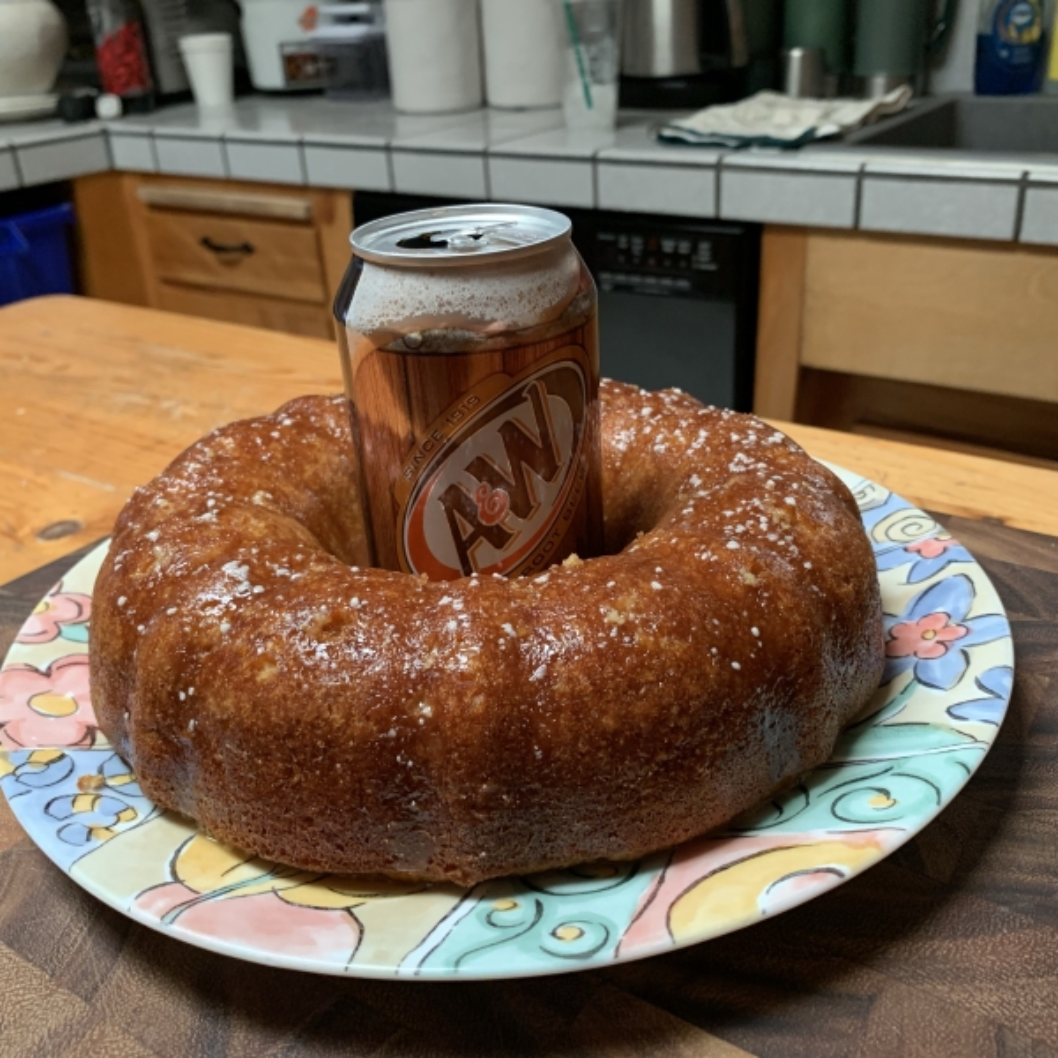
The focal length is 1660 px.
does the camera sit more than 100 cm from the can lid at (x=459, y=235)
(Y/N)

N

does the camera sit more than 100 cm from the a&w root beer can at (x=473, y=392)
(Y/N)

N

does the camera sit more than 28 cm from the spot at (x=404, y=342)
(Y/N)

Y

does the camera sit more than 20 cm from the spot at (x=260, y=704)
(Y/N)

Y

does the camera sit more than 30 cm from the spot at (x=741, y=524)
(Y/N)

Y

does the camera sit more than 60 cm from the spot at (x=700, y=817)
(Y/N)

N

